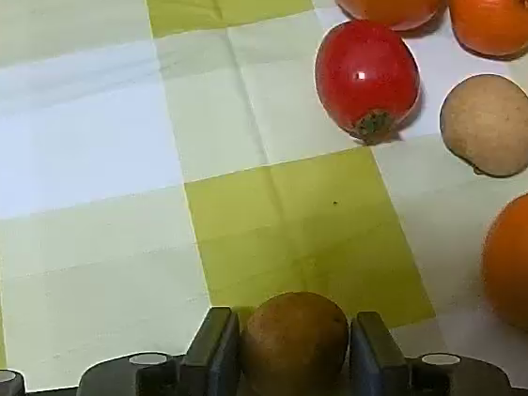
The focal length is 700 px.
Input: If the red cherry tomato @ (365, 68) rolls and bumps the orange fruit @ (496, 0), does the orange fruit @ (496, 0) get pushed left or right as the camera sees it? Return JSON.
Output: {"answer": "right"}
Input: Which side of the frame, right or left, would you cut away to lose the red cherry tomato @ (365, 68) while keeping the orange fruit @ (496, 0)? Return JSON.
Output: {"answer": "left"}
